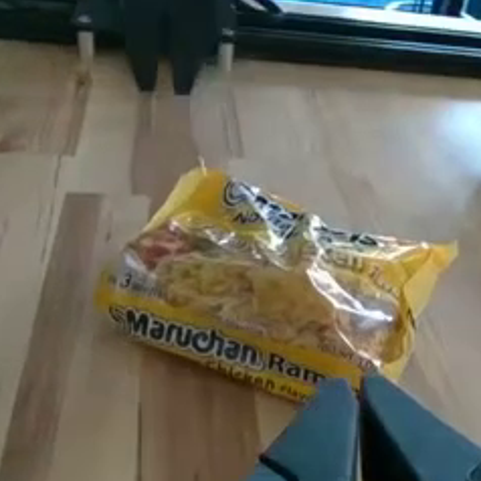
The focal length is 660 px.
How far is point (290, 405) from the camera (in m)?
0.254
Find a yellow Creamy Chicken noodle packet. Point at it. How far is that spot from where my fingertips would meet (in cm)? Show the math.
Where the fingertips would meet: pixel (363, 401), depth ≈ 10.9 cm
Yellow Creamy Chicken noodle packet: pixel (279, 298), depth ≈ 24.3 cm
Ahead = object depth - fingertip depth = 24.3 - 10.9 = 13.4 cm
Right of the fingertips ≈ -1.8 cm
Down from the fingertips ≈ -1.5 cm
Distance = √(ahead² + right² + down²) = √(13.4² + (-1.8)² + (-1.5)²) = 13.6 cm
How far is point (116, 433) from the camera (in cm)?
23.3
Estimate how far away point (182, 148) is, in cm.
40.4
